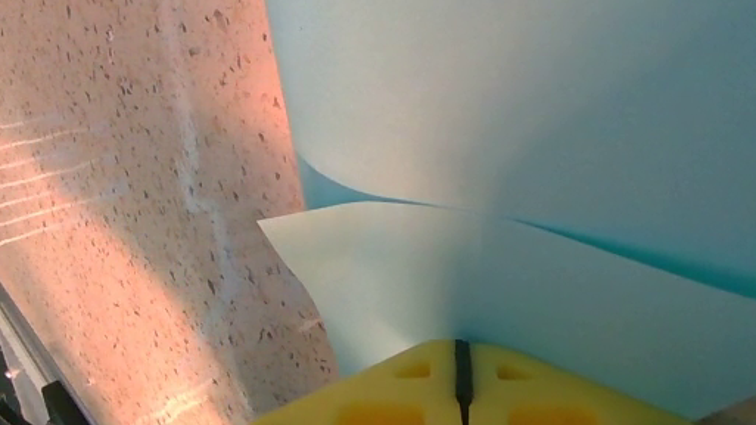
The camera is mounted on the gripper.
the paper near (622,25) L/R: right
